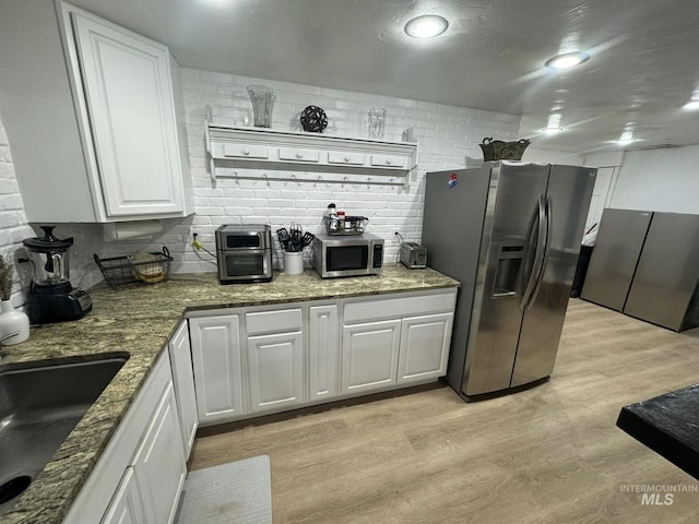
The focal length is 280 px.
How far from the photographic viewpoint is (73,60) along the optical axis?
1.24 m

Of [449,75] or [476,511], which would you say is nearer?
[476,511]

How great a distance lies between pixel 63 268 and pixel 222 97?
56.9 inches

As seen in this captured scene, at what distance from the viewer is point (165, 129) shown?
63.7 inches

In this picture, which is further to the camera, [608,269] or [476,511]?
[608,269]

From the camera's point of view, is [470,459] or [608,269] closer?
[470,459]

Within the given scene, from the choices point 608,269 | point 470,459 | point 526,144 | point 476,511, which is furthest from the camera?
point 608,269

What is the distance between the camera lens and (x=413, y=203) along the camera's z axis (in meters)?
2.61

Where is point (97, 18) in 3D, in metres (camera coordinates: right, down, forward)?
(-1.17, -1.13, 1.29)

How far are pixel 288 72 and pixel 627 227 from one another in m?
4.73

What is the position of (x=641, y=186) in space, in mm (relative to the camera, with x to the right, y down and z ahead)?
(4701, -1221, 4484)

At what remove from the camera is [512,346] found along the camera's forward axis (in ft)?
7.24

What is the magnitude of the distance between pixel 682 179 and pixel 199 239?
6385 mm

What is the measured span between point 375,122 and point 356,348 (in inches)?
70.6

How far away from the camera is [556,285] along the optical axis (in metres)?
2.17

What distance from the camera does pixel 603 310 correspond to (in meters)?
4.06

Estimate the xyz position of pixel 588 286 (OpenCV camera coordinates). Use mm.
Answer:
(3746, 386, 4375)

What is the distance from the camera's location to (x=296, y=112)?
214 centimetres

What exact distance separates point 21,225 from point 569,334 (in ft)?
15.7

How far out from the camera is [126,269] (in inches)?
72.6

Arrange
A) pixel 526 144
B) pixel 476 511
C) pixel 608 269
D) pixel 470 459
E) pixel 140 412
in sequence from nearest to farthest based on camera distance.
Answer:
pixel 140 412 → pixel 476 511 → pixel 470 459 → pixel 526 144 → pixel 608 269

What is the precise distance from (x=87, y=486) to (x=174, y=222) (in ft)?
5.76

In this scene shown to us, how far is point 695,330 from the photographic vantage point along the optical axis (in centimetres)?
356
